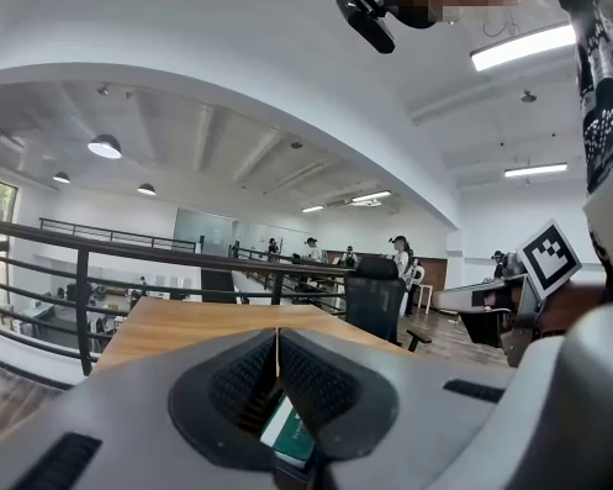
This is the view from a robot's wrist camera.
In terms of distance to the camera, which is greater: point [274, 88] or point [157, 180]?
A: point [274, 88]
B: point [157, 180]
B: point [157, 180]
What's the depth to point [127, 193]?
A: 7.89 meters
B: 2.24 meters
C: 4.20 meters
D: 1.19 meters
C: 4.20 meters
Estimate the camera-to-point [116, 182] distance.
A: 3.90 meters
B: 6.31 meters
A: 3.90 meters
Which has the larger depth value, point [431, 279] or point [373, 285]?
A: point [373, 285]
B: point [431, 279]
B: point [431, 279]
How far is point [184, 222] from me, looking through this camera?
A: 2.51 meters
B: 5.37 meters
B: 5.37 meters
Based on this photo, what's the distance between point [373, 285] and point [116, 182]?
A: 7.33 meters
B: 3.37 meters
A: 7.33 meters
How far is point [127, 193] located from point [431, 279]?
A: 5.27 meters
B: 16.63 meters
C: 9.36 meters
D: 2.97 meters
C: 9.36 meters
